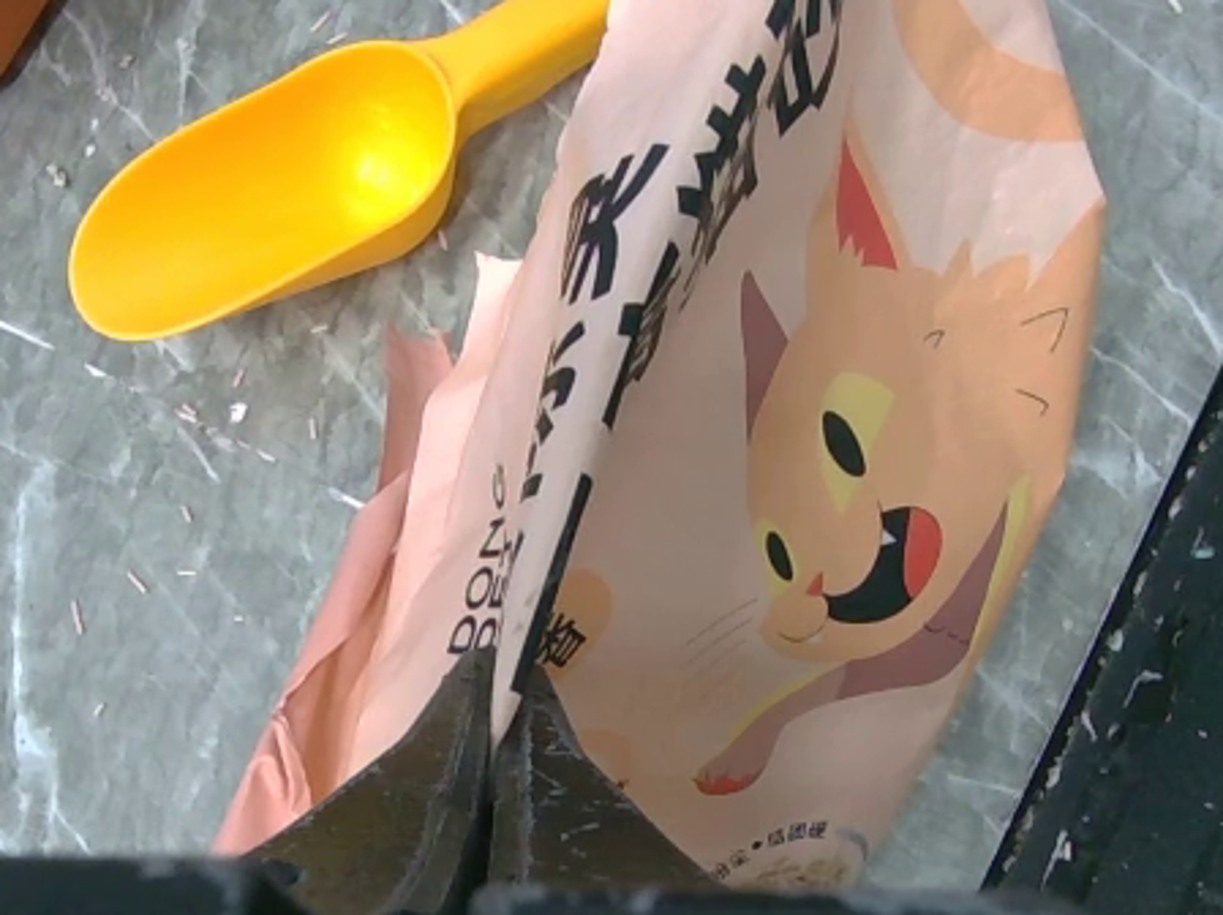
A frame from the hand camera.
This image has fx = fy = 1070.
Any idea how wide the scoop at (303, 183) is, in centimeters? Around 6.2 cm.
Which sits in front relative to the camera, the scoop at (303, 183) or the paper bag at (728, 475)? The paper bag.
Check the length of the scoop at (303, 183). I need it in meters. Around 0.157 m.
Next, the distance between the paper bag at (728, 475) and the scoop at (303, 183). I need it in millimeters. Around 213 mm.
